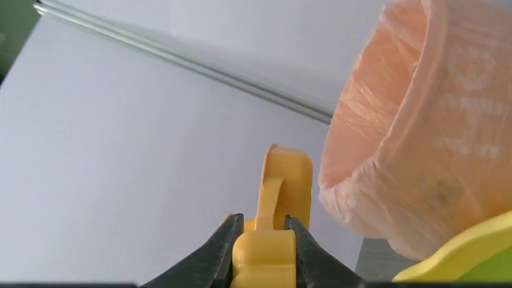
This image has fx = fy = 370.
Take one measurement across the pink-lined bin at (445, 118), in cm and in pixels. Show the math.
Physical size: about 24.1 cm
Edge pixels: (411, 257), (511, 17)
Size in pixels = sqrt((511 - 411)^2 + (257 - 17)^2) = 260 px
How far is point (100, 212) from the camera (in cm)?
85.4
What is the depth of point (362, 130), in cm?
49.9
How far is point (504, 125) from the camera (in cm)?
29.7
